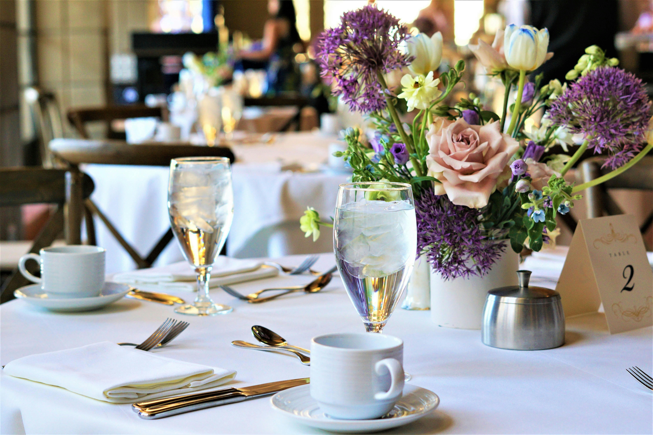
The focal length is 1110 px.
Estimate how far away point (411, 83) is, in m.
1.196
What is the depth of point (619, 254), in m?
1.308
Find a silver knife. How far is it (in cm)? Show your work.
Position in the image: (209, 398)
Opposite edges: (134, 411), (309, 381)
Span in the image = √((309 − 134)² + (411 − 381)²) = 178 px
Actual span ≈ 16.5 cm
Depth = focal length × actual span ÷ span in the image = 1110 × 16.5 ÷ 178 = 102.9 cm
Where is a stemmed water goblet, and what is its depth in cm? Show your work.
Position in the image: (200, 220)
Opposite edges: (199, 157), (203, 315)
Span in the image = √((203 − 199)² + (315 − 157)²) = 158 px
Actual span ≈ 19.2 cm
Depth = focal length × actual span ÷ span in the image = 1110 × 19.2 ÷ 158 = 134.9 cm
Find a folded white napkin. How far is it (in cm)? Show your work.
Position in the image: (117, 372)
Opposite edges: (5, 366), (232, 378)
Span in the image = √((232 − 5)² + (378 − 366)²) = 227 px
Actual span ≈ 22.1 cm
Depth = focal length × actual span ÷ span in the image = 1110 × 22.1 ÷ 227 = 108.1 cm
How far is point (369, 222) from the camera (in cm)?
107.1
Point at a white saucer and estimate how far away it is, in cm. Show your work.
Position in the image: (71, 303)
Opposite edges: (16, 297), (131, 289)
Span in the image = √((131 − 16)² + (297 − 289)²) = 115 px
Actual span ≈ 14.1 cm
Depth = focal length × actual span ÷ span in the image = 1110 × 14.1 ÷ 115 = 136.1 cm
